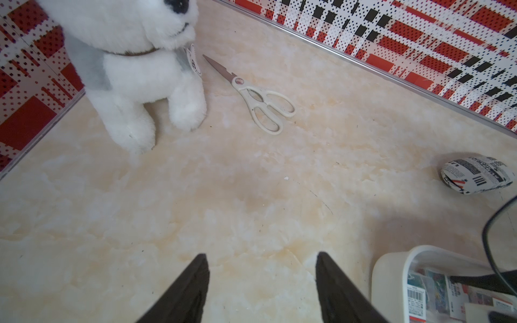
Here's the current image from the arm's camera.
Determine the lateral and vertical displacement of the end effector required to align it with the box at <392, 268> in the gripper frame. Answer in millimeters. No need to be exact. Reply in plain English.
To center the box at <392, 268> on the tool axis, the gripper moves 158 mm to the right and 122 mm down.
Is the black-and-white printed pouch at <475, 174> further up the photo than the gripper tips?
Yes.
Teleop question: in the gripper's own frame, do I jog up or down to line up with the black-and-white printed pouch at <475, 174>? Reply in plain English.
To aim directly at the black-and-white printed pouch at <475, 174>, the end effector must shift, in its own frame, down.
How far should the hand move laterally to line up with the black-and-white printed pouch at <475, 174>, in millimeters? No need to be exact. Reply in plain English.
The off-center distance of the black-and-white printed pouch at <475, 174> from the gripper centerline is 377 mm to the right.
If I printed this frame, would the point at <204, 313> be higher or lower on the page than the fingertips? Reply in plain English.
In the frame, the point at <204, 313> appears lower than the fingertips.
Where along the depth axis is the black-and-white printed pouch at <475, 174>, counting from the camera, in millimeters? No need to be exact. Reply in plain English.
The black-and-white printed pouch at <475, 174> lies at roughly 318 mm from the camera.
